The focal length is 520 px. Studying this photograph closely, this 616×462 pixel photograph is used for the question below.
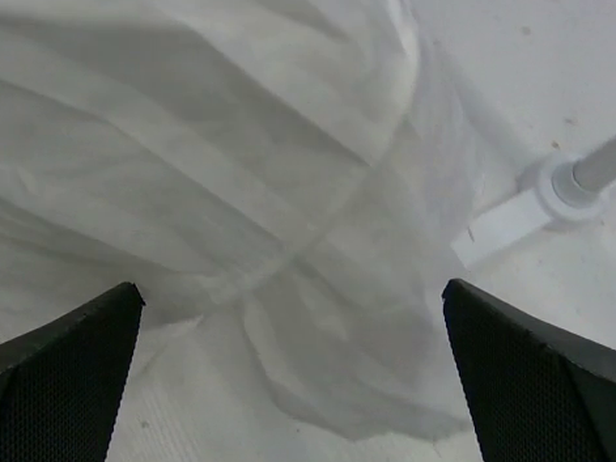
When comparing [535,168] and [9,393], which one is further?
[535,168]

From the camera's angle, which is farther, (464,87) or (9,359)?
(464,87)

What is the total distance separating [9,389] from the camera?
0.263ft

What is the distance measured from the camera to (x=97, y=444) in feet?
0.38

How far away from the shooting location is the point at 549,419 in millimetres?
90

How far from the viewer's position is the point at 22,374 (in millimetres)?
85

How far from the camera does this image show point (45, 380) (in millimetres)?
92

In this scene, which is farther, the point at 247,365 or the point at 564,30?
the point at 564,30

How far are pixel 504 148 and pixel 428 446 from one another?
23.3 cm

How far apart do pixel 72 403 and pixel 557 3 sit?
50.3 cm

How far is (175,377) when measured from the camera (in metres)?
0.35

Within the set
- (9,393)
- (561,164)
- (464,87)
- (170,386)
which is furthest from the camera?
(464,87)

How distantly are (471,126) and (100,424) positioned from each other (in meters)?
0.37

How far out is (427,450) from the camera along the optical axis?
0.35 m

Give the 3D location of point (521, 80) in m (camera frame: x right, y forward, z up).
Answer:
(0.179, 0.430, 0.126)

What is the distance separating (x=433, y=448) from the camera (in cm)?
34.8

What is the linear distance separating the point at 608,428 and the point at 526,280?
0.34 m

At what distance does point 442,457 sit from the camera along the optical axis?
0.35 m

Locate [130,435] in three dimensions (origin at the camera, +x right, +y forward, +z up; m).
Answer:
(-0.116, 0.336, -0.133)

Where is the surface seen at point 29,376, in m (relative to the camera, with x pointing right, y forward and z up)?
(-0.047, 0.086, -0.025)

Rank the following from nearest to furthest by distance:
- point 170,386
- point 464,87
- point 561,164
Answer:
point 170,386, point 561,164, point 464,87

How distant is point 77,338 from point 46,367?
13 millimetres
